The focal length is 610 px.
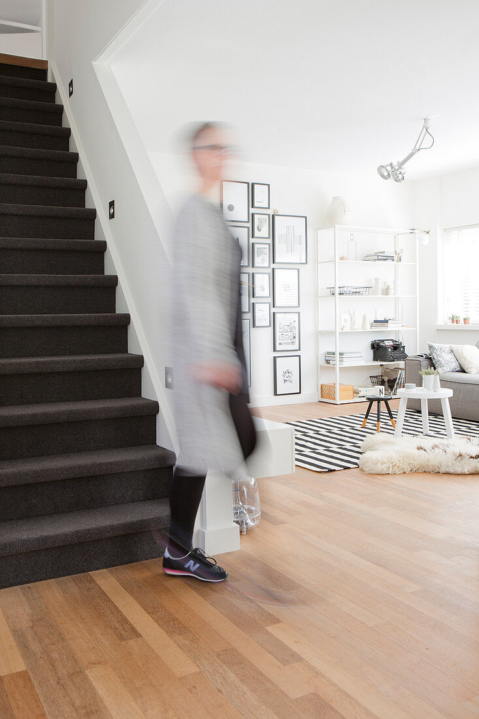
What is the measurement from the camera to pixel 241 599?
218 centimetres

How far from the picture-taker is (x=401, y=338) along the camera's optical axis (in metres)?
8.16

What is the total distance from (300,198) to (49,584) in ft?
19.8

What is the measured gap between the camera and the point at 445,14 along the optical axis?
367 cm

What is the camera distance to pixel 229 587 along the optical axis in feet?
7.45

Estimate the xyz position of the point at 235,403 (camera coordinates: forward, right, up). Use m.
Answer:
(2.11, -0.01, -0.15)

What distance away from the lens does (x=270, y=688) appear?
164cm

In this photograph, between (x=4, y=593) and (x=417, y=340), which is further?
(x=417, y=340)

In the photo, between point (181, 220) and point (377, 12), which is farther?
point (377, 12)

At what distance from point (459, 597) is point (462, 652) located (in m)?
0.41

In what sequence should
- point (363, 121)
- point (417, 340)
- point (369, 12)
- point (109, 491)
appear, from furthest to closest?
1. point (417, 340)
2. point (363, 121)
3. point (369, 12)
4. point (109, 491)

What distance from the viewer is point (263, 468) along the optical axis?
252 cm

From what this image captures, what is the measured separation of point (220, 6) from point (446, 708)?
3.63 metres

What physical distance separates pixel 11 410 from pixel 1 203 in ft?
5.44

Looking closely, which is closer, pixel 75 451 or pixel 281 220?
pixel 75 451

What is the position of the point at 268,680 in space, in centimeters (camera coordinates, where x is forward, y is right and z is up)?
(167, 8, -88)

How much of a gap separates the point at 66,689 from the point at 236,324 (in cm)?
120

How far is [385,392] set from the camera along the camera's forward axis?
18.4 ft

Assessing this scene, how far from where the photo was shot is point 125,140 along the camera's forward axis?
3240 millimetres

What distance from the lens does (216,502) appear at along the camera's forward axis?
2.55 metres

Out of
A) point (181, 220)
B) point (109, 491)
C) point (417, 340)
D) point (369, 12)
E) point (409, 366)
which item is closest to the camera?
point (181, 220)

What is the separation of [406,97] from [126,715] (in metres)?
4.90

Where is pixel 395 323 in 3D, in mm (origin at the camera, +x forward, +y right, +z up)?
(7930, 2024, 470)
